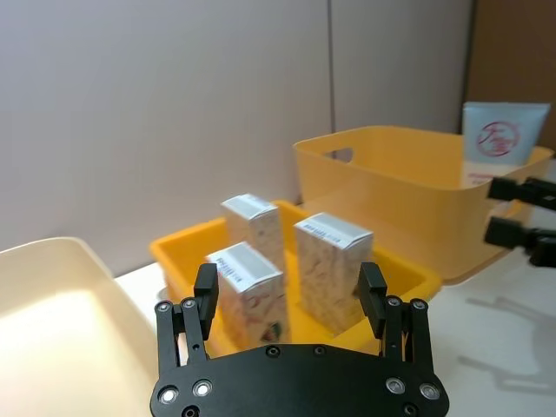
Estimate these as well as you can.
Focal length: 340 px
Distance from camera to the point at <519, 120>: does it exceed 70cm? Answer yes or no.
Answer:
No.
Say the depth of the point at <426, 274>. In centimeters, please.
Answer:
Around 28.1cm.
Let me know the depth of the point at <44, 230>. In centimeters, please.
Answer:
Around 38.3cm.
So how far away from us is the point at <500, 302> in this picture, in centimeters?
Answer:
Around 34.8cm.
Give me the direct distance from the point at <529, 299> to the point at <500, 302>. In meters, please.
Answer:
Around 0.030m.
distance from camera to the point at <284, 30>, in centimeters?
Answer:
Around 50.1cm.
